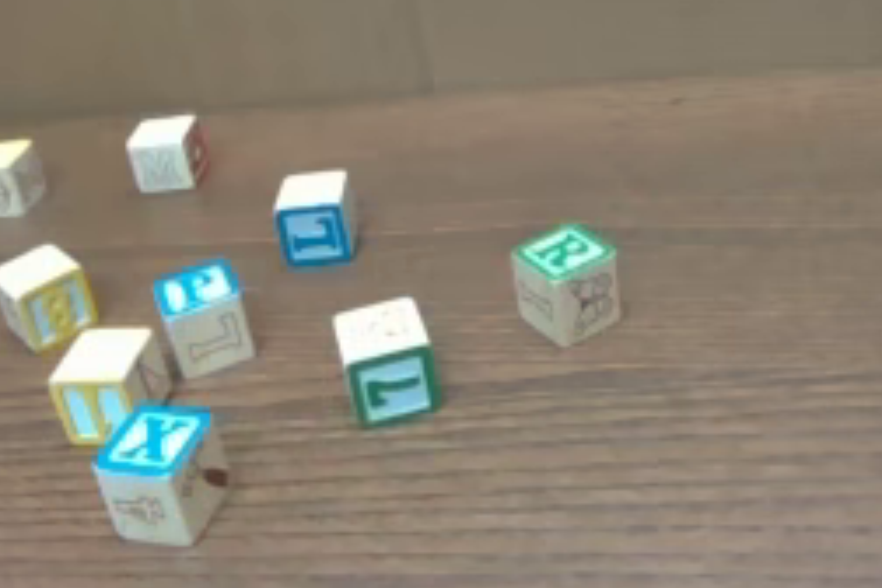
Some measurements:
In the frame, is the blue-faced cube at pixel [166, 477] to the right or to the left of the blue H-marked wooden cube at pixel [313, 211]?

Left

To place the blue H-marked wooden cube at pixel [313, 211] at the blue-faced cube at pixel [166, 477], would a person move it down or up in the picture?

Down

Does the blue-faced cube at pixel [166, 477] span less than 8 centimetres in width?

Yes

